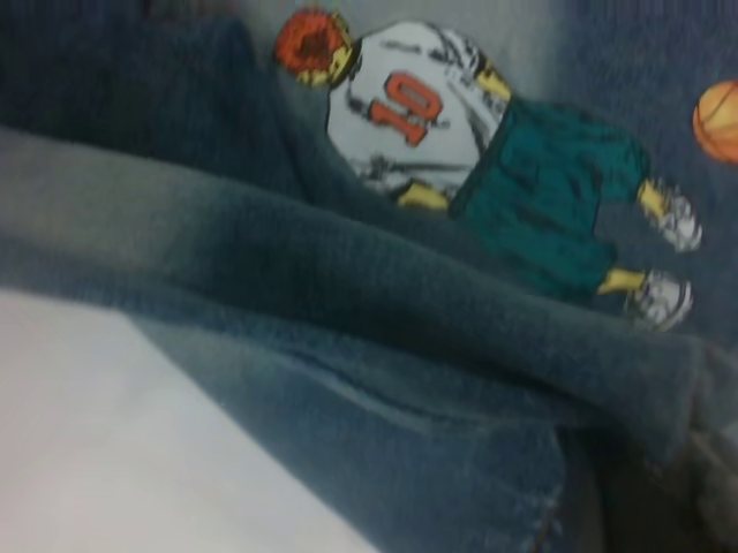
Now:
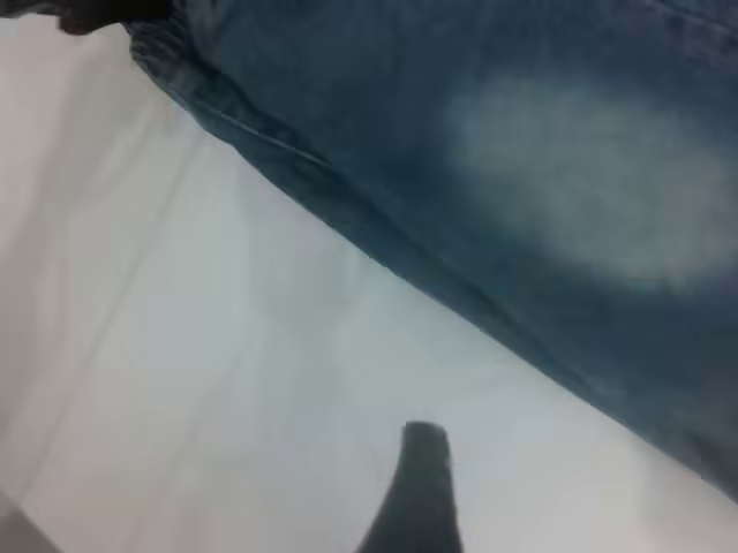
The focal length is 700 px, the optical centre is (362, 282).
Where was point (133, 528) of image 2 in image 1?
out of view
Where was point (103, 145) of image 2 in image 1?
out of view
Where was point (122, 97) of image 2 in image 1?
out of view
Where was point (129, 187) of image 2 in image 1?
out of view
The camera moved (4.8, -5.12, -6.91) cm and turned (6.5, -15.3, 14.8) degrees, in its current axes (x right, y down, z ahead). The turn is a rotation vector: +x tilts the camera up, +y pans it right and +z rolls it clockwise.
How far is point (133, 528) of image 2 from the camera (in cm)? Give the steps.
Match in image 1: out of view, so can't triangulate
Estimated depth ≈ 43.3 cm
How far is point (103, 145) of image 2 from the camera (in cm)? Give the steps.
Match in image 1: out of view, so can't triangulate
Estimated depth ≈ 47.3 cm
